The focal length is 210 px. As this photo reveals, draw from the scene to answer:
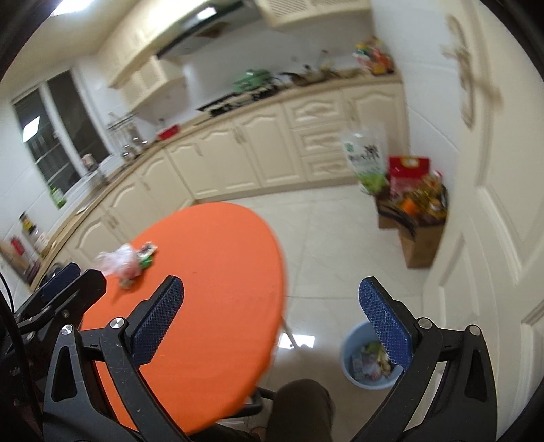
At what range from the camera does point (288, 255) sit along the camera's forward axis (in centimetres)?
128.2

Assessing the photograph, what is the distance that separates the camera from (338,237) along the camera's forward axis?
1248mm

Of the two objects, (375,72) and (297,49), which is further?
(297,49)

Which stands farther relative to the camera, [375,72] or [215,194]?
[215,194]

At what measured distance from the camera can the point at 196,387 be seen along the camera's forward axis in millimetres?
193

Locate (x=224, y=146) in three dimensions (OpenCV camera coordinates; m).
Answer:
(-0.371, -0.613, 1.627)

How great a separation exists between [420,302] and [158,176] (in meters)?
2.17

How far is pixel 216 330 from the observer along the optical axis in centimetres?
25.8

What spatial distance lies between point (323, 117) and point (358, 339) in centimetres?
129.6

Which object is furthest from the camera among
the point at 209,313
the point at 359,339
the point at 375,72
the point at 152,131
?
the point at 152,131

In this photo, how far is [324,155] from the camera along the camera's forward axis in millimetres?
1457

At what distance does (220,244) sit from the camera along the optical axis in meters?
0.41

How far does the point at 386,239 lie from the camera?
1102 mm

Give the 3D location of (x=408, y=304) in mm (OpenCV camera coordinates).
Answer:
(659, 396, 782)

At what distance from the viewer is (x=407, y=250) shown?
35.66 inches

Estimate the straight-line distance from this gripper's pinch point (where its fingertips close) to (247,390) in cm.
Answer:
17.2

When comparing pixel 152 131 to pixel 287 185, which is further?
pixel 152 131

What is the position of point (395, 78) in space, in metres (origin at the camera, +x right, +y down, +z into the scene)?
(0.788, -0.888, 0.910)

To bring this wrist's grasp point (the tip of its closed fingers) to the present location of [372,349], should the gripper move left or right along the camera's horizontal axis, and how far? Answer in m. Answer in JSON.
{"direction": "right", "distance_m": 0.420}

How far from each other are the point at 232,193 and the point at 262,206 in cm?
37.3

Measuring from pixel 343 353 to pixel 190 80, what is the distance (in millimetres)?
2538

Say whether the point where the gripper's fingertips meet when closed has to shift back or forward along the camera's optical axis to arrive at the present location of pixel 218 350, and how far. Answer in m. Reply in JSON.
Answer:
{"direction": "forward", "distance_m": 0.105}

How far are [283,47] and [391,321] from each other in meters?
2.05

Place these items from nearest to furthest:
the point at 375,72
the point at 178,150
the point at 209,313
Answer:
the point at 209,313 < the point at 375,72 < the point at 178,150

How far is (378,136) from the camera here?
1.16 meters

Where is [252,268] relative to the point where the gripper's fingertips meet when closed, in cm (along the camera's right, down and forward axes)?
(-2.9, 4.1, 20.1)

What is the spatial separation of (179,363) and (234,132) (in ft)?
5.17
